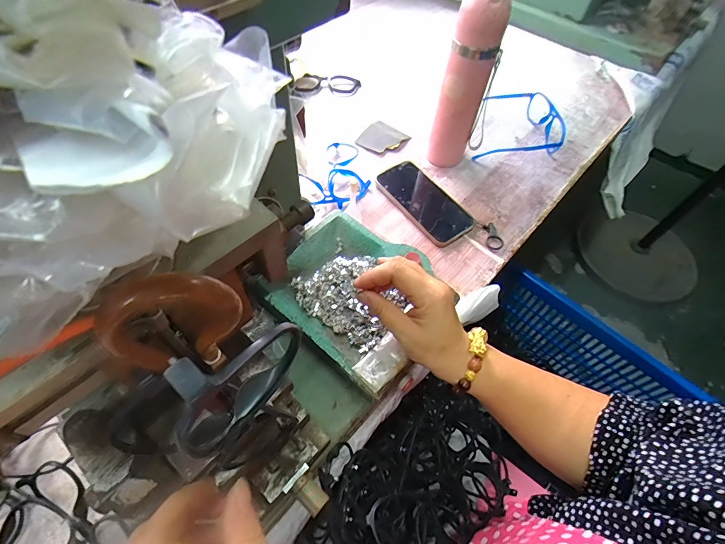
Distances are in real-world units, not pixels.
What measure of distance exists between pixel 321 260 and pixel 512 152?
15.80 inches

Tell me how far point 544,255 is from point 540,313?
620 millimetres

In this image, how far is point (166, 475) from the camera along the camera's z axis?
0.21 metres

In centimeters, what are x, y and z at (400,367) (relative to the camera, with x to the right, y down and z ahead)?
(3.7, 9.3, 36.1)

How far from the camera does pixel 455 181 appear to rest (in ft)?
1.99

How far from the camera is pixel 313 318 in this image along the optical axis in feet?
1.28

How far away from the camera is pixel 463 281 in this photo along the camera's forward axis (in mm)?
505

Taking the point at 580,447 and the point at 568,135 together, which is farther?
the point at 568,135

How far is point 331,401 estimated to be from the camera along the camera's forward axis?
368 millimetres

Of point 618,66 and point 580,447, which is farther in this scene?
point 618,66

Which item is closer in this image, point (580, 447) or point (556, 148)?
point (580, 447)

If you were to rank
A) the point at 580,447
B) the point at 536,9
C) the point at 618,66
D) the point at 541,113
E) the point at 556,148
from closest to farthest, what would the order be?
the point at 580,447, the point at 556,148, the point at 541,113, the point at 618,66, the point at 536,9

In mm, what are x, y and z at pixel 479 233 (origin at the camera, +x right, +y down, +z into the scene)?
(172, -57, 548)

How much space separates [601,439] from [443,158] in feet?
1.49

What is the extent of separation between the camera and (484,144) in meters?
0.68

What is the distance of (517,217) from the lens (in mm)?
573

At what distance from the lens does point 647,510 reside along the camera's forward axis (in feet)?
0.78

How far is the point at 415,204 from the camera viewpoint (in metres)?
0.57

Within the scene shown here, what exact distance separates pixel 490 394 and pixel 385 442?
0.19 m

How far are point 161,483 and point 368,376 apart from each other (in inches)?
7.43

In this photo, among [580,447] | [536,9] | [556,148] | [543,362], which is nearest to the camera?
[580,447]

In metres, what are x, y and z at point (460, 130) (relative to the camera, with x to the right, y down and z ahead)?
(0.152, -0.219, 0.574)

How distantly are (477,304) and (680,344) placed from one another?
4.798ft
